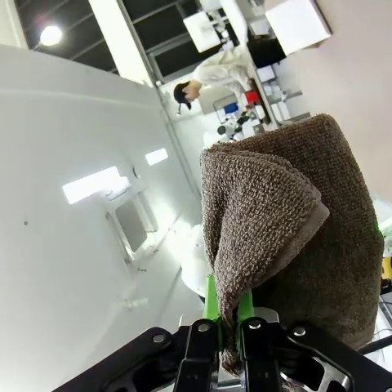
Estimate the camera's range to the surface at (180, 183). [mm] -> 5249 millimetres.
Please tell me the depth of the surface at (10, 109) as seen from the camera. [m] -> 1.950 metres.
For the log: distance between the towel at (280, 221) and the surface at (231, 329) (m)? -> 0.046 metres.
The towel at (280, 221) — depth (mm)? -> 109 millimetres.
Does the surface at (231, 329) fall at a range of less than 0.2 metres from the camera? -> Yes.
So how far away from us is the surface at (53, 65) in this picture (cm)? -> 271.2 centimetres.
